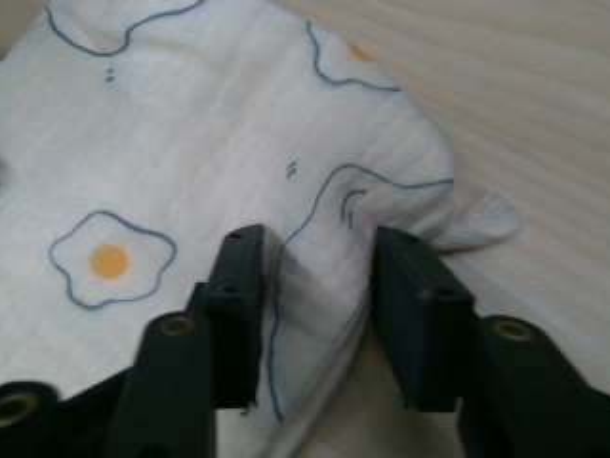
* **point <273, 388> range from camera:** 81 mm.
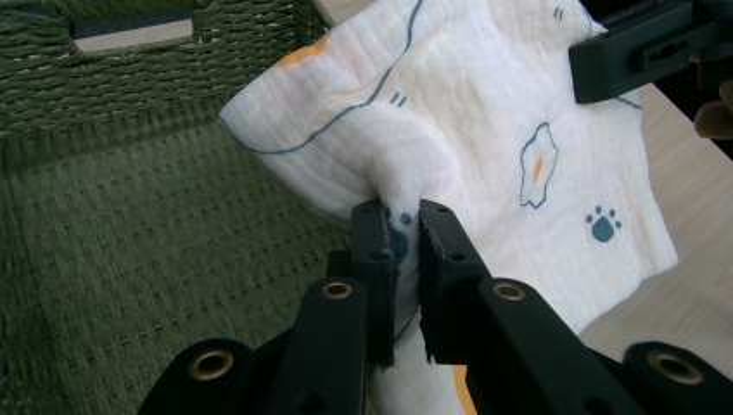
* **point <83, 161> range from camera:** 305 mm.
